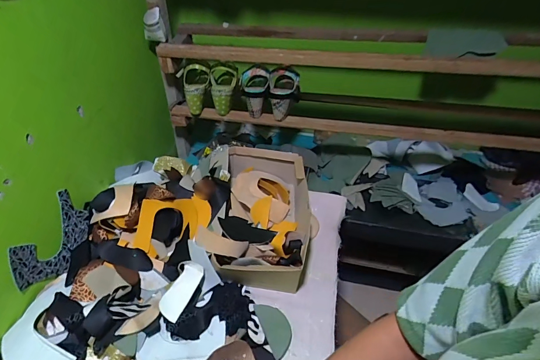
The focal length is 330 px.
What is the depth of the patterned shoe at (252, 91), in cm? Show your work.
Opposite edges: (255, 64), (253, 118)
Actual size across the view ≈ 15.4 cm
Apparent size = √((255 - 253)² + (118 - 64)²) = 54 px
Depth = focal length × actual size / apparent size = 330 × 15.4 / 54 = 94.1 cm
